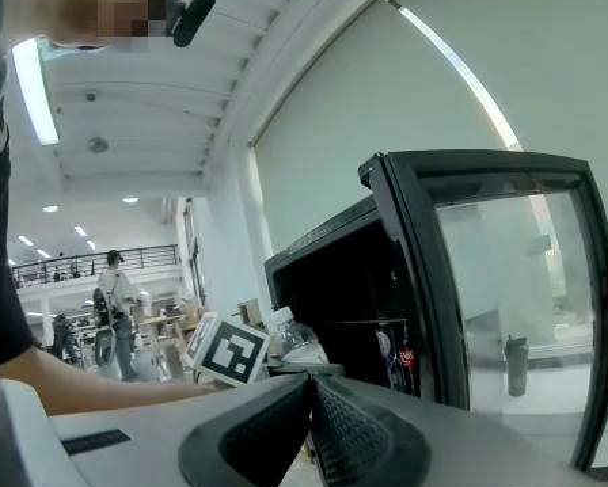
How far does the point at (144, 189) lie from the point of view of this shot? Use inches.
97.9 in.

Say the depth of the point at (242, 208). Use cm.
197.5 cm.

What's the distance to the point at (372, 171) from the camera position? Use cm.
18.4 cm.

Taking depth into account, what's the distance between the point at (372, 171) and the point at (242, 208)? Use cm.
193.1 cm.

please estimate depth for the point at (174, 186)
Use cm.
273.3 cm.

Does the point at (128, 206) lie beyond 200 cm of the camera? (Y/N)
Y.

